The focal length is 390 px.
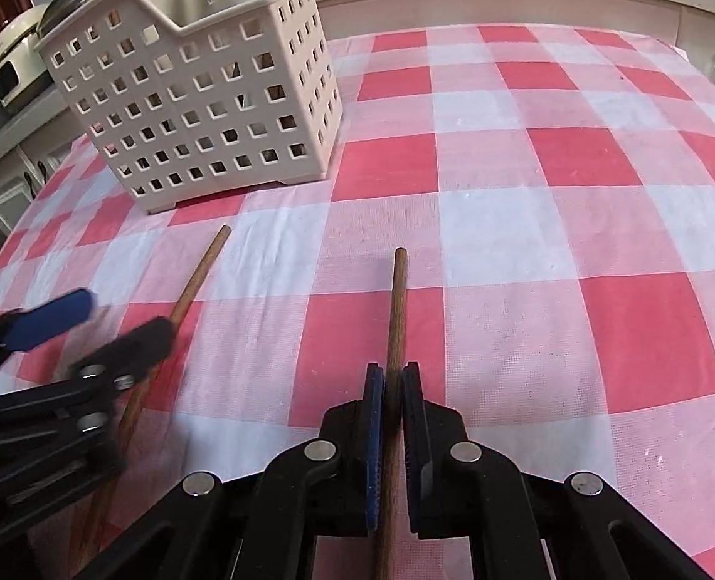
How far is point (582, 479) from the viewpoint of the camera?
0.205 feet

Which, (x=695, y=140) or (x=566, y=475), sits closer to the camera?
(x=566, y=475)

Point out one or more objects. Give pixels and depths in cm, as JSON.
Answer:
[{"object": "checked tablecloth", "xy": [514, 218], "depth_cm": 16.5}, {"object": "perforated plastic utensil basket", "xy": [200, 107], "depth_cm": 17.3}]

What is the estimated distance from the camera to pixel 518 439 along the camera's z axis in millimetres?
111

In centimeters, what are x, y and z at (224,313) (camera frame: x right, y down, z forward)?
(-6.2, 1.1, 17.2)

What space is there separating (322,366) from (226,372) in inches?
1.68

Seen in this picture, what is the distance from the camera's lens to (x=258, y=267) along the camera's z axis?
18.4cm

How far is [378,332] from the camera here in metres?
0.15

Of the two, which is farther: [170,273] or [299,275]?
[170,273]

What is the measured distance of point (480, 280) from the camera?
0.493 ft

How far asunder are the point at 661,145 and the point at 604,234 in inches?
4.09

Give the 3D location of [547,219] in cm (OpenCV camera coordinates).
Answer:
(8.6, -3.2, 16.0)

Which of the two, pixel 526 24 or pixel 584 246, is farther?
pixel 526 24

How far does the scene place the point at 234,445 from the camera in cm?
13.3

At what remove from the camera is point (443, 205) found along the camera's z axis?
0.18 metres

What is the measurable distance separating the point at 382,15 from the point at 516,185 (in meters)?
0.31

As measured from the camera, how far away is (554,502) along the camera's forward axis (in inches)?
2.53

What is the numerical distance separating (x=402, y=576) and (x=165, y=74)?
0.23 m
